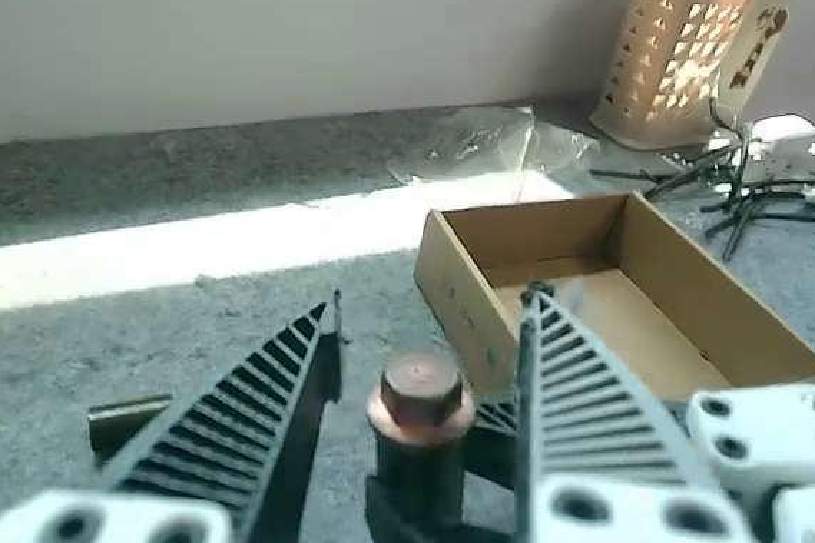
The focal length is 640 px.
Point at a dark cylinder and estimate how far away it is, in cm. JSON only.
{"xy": [423, 407], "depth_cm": 12.0}
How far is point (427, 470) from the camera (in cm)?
12.4
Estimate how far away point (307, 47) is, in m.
0.515
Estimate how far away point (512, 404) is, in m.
0.150
